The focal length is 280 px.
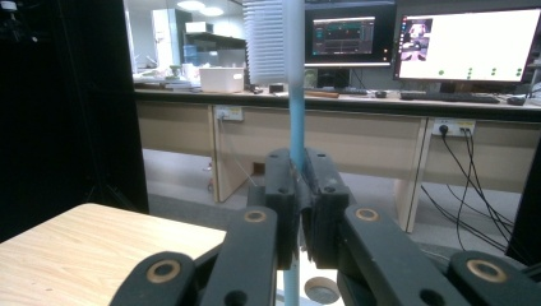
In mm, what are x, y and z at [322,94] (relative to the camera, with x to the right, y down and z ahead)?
(236, -262, 1256)

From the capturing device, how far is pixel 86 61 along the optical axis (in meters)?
1.236

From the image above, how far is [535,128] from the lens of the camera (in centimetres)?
119.7

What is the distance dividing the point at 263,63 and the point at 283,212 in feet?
0.165

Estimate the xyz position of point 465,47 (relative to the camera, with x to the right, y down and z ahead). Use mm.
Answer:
(1010, -545, 1425)

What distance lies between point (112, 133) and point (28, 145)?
1.048ft

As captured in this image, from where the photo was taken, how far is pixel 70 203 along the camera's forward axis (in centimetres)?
133.0

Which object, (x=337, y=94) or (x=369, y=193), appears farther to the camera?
(x=369, y=193)

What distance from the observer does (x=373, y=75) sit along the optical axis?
6.051 ft

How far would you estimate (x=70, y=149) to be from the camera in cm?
129.8

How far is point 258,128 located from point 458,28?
1.163m

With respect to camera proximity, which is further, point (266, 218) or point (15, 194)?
point (15, 194)

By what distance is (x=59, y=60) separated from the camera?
1.182 m

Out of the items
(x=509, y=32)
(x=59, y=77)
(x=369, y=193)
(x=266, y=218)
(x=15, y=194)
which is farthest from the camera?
(x=369, y=193)

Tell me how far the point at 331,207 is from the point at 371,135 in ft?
4.795

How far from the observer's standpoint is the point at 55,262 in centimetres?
43.1

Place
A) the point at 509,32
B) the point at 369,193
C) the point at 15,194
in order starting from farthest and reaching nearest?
the point at 369,193
the point at 509,32
the point at 15,194

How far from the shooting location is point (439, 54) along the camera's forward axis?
1.469 meters

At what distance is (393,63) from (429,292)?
1782 millimetres

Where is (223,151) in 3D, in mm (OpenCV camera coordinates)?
(-289, -11, 1741)

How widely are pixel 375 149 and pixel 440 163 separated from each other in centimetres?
31.4

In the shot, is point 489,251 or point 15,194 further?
point 489,251

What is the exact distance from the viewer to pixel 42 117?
1.166m
